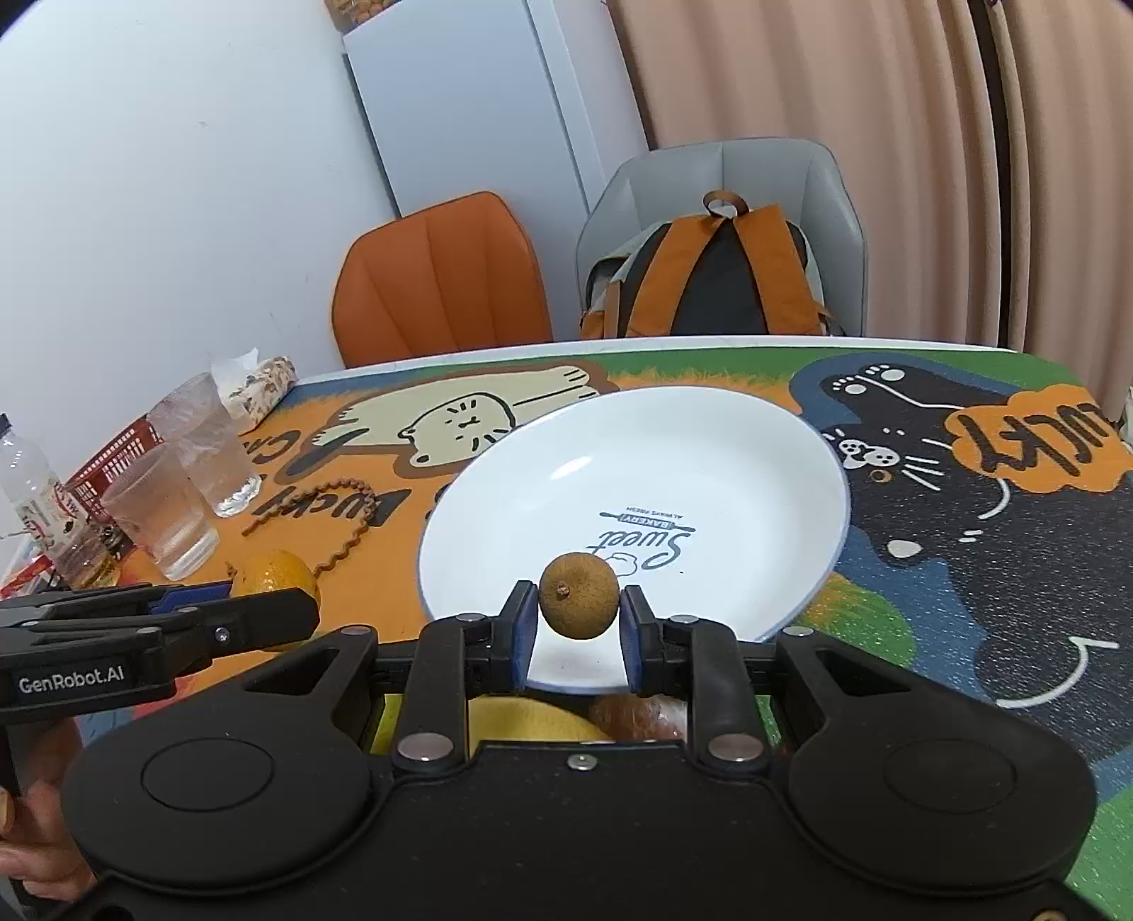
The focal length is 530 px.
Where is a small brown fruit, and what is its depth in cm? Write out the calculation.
Position in the image: (580, 583)
Endpoints: (578, 552), (578, 639)
Apparent size = 639 - 552 = 87 px
Physical size ≈ 2.3 cm
Depth = focal length * physical size / apparent size = 530 * 2.3 / 87 = 14.0 cm
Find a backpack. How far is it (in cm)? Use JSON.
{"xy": [709, 273], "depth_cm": 67.0}
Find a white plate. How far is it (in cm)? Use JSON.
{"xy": [709, 496], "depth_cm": 27.8}
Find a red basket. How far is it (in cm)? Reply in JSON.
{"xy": [135, 439], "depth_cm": 60.5}
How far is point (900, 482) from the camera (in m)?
0.258
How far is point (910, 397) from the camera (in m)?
0.317
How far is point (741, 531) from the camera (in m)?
0.253
